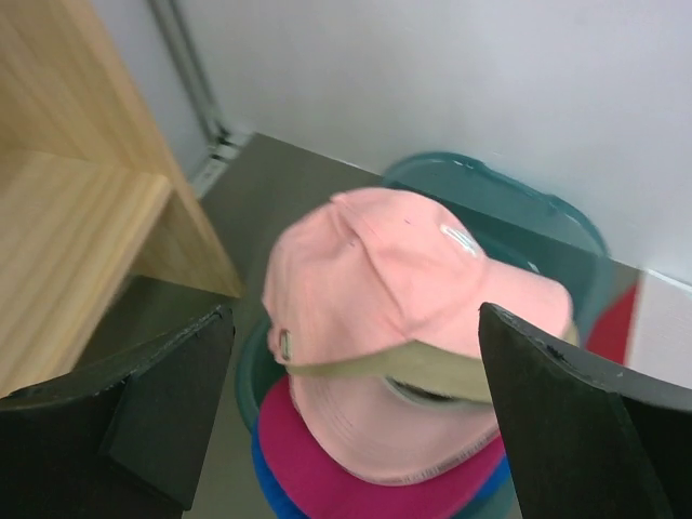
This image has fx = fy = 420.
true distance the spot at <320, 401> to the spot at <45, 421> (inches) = 11.2
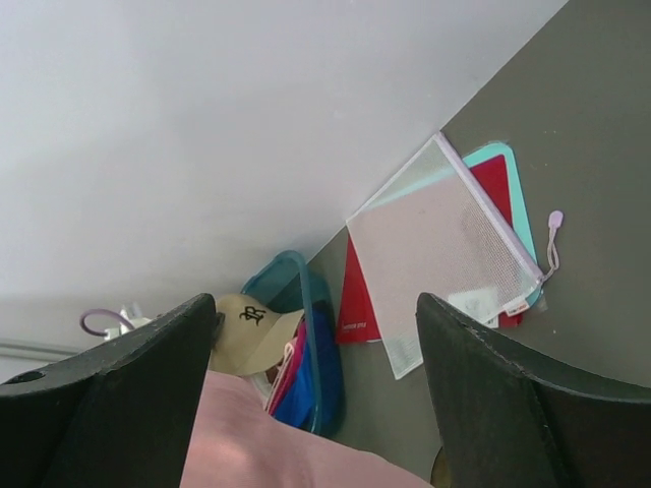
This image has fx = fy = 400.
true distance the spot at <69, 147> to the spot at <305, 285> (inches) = 16.0
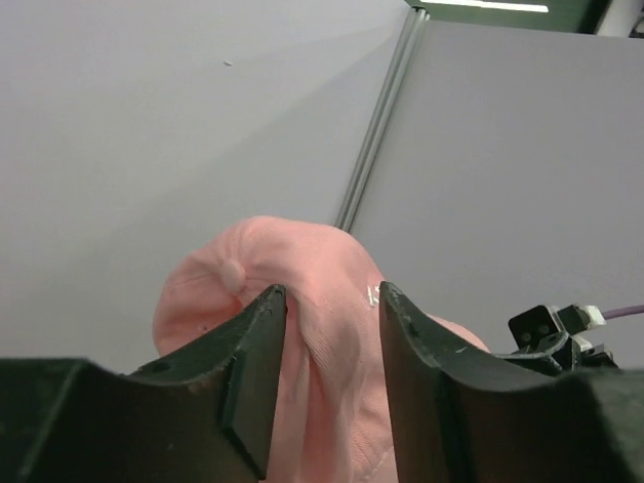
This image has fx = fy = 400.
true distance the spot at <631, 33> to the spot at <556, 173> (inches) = 105.7
